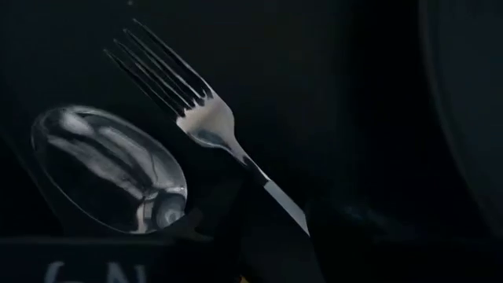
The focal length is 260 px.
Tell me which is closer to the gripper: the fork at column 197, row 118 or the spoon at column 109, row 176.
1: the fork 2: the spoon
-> 1
